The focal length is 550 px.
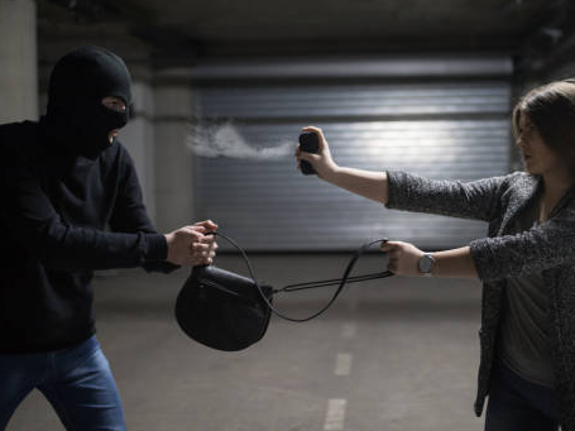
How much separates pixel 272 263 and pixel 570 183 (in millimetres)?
7828

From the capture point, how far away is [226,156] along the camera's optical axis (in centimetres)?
1020

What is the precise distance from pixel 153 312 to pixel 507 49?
7021mm

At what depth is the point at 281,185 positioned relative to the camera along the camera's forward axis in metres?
9.85

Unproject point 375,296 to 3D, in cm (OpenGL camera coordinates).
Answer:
(107, -98, -671)

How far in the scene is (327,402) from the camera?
11.9ft

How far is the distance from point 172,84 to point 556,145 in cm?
880

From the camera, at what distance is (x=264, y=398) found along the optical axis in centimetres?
373

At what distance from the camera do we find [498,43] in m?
9.03

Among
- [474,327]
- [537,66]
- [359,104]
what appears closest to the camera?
[474,327]

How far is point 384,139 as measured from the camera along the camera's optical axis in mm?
9378

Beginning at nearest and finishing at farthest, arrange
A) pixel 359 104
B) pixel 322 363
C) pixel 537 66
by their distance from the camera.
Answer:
pixel 322 363
pixel 537 66
pixel 359 104

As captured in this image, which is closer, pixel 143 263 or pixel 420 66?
pixel 143 263

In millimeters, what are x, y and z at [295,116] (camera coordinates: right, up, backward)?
(134, 1714, -9589)

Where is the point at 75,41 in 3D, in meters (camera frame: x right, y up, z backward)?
(-3.21, 2.64, -8.46)

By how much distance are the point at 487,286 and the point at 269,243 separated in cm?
823

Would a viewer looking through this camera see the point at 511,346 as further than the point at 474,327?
No

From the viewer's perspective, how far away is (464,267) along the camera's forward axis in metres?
1.39

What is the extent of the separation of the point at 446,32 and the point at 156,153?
5.33 m

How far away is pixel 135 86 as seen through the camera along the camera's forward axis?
8.81m

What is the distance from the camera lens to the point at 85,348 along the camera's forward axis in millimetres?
1732

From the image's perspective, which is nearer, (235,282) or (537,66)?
(235,282)

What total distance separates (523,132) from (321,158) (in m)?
0.62
